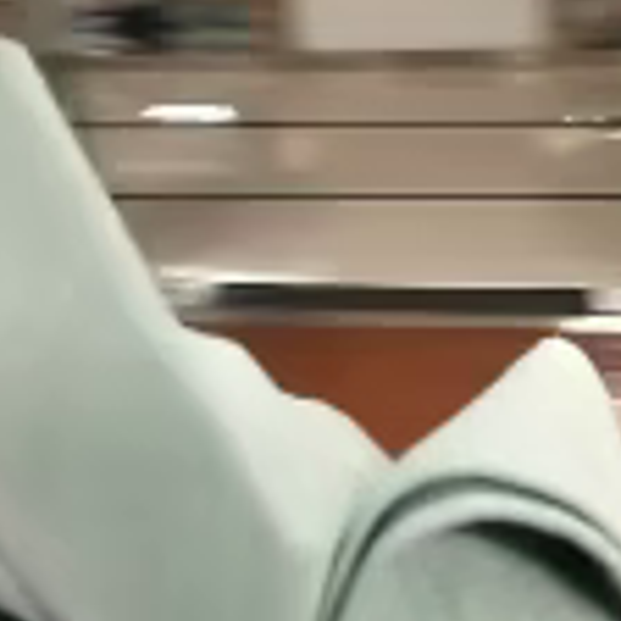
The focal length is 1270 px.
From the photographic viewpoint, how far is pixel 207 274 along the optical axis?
2.539 meters

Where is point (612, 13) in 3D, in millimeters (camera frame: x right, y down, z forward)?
(607, -594, 2664)

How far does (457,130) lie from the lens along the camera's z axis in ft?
8.589

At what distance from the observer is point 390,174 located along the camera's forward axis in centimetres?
259.8

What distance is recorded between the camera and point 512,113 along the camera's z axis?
262.8 cm

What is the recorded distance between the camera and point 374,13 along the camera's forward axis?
8.740 ft

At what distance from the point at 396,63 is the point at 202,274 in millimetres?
610

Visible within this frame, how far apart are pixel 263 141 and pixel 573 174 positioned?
2.047 feet

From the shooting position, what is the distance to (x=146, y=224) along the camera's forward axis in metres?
2.568

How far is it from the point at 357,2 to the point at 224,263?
0.601 metres

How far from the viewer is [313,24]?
8.760 ft

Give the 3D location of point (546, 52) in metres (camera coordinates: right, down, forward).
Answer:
(0.483, -0.527, 2.703)

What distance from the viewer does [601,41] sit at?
2690mm

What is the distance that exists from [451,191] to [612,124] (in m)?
0.349

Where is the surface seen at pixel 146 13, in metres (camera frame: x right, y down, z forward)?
(-0.330, -0.594, 2.610)

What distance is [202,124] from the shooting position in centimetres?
262.2

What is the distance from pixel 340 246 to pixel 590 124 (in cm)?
55.8

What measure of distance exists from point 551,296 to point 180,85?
33.83 inches
